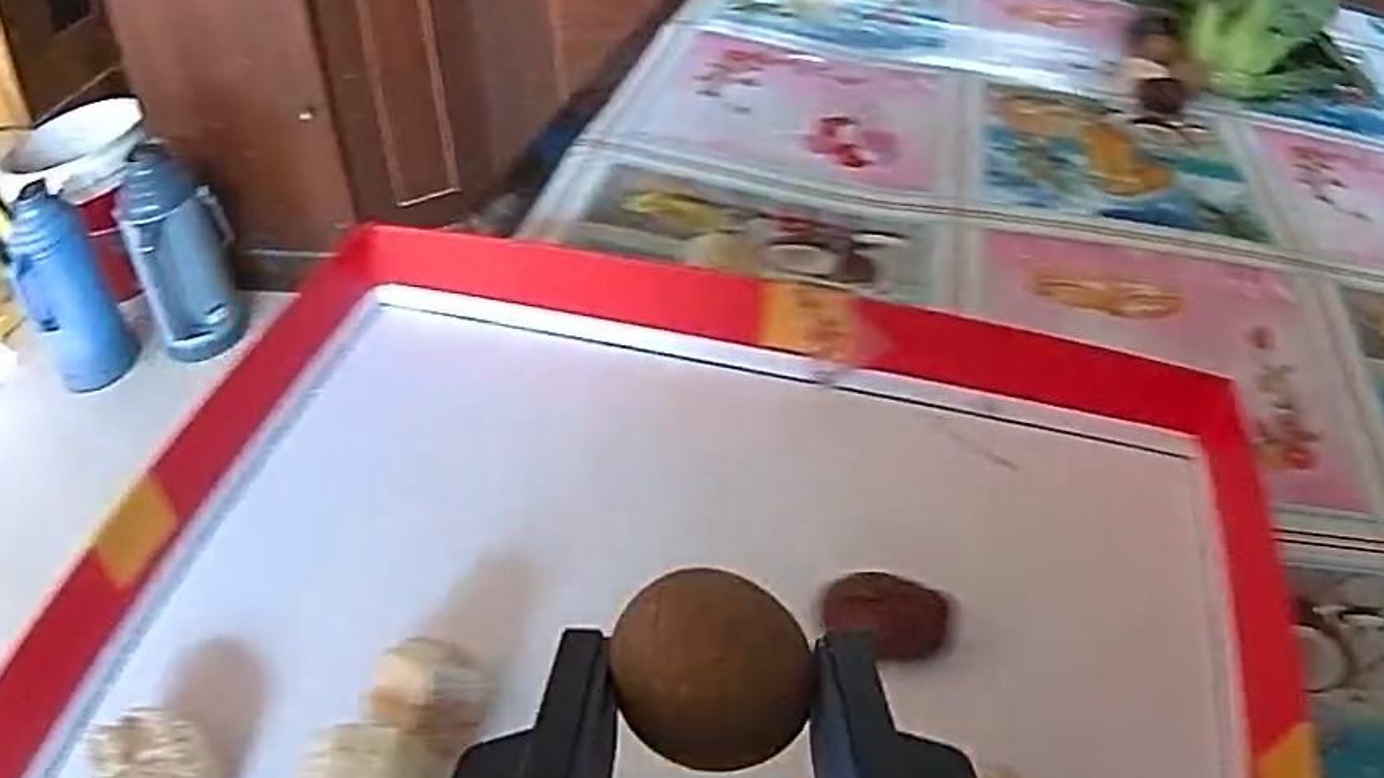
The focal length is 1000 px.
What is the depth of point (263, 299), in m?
1.553
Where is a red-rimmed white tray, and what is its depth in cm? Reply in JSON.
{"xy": [477, 436], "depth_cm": 25.1}
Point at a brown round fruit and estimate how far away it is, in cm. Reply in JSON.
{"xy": [712, 671], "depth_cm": 10.4}
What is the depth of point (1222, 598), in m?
0.214
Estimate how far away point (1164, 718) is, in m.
0.193
